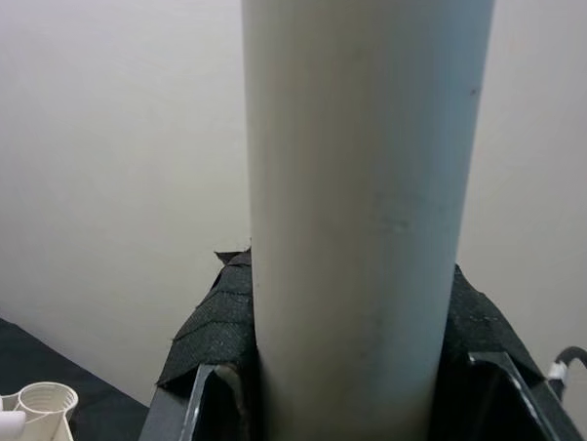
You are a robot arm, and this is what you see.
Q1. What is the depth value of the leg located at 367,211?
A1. 5.5 centimeters.

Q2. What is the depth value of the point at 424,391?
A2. 6.3 centimeters.

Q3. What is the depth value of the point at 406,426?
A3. 6.3 centimeters.

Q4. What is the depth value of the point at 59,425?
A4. 40.3 centimeters.

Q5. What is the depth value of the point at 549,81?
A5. 43.3 centimeters.

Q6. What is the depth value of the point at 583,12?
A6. 42.0 centimeters.

